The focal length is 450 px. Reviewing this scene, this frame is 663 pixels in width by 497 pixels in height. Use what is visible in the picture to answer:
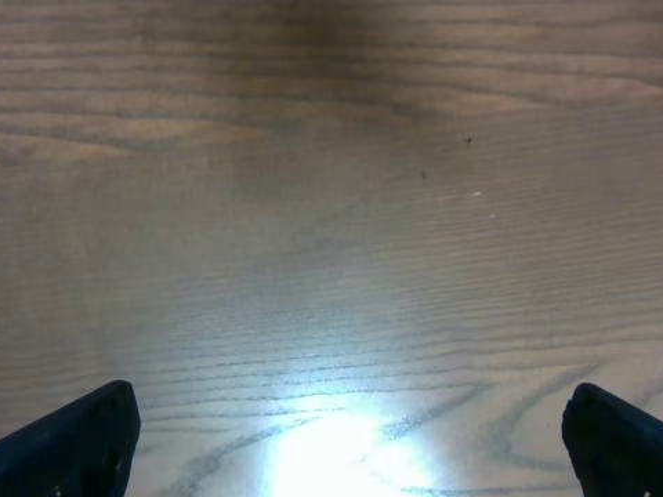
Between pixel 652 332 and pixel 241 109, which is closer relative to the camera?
pixel 241 109

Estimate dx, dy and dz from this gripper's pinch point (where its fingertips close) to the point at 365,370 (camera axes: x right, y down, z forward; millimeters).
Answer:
(19, 45, 194)

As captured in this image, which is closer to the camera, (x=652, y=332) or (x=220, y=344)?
(x=220, y=344)

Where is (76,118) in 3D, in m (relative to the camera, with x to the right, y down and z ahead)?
(-0.152, -0.078, 0.272)

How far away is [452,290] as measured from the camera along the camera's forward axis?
29.3cm

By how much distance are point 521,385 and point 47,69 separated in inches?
14.13

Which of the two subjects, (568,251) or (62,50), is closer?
(62,50)

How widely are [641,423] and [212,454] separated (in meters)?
0.265

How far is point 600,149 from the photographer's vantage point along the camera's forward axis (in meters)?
0.300

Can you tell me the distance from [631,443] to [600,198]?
0.274 m

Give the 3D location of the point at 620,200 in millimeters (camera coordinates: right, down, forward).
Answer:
(201, -33, 302)

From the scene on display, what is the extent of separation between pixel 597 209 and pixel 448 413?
173 millimetres

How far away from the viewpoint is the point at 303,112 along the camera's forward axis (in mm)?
283

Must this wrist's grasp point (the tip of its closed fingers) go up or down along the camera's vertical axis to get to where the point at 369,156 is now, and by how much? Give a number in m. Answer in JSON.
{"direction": "up", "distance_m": 0.093}

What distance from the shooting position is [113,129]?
274mm

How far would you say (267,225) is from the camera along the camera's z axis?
0.282m

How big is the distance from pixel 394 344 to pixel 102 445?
0.728 feet

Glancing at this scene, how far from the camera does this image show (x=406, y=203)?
0.950ft

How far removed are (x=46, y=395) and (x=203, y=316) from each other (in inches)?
4.07

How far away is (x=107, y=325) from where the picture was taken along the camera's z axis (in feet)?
0.903

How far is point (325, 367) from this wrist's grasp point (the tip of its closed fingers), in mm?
197

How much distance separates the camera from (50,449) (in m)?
0.073

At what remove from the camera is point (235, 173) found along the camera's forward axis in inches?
11.03

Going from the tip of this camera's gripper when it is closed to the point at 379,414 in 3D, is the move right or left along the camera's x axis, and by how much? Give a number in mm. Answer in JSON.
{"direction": "right", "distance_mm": 28}

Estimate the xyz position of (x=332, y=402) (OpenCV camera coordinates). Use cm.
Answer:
(0.1, 9.9, 28.8)
